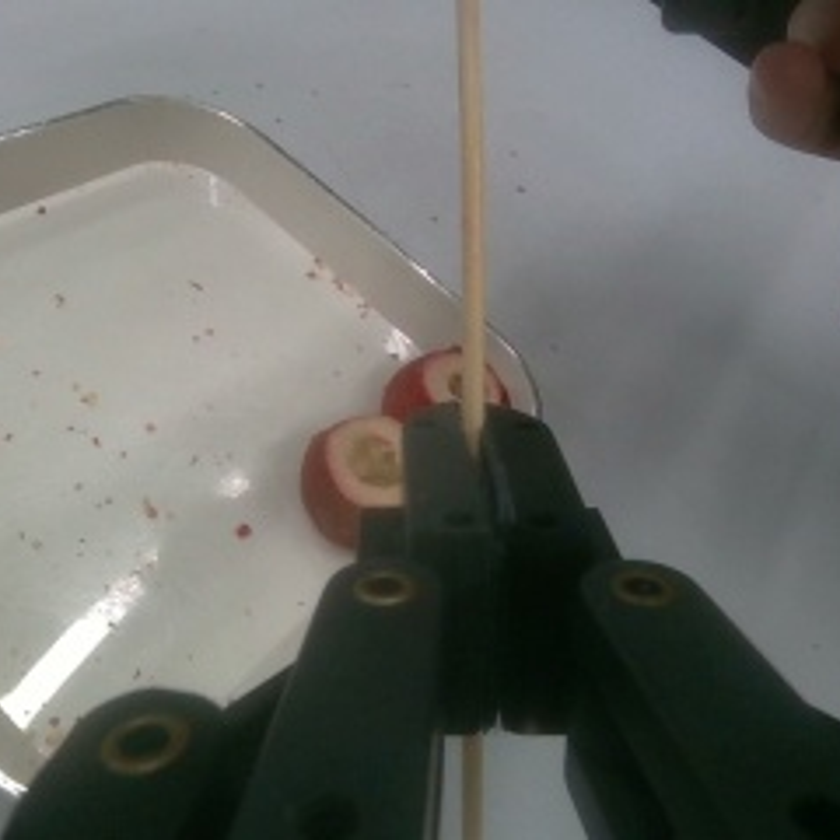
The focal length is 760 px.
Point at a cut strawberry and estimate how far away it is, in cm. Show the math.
Location: (351, 460)
Opposite edges: (351, 421), (351, 547)
Size in the image = 547 - 421 = 126 px
Actual size: about 2.8 cm
Depth = focal length * actual size / size in the image = 760 * 2.8 / 126 = 16.9 cm
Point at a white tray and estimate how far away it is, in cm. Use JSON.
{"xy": [57, 323], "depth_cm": 18.2}
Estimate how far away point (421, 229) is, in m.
0.252
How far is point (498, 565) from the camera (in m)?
0.080
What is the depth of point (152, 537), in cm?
16.1
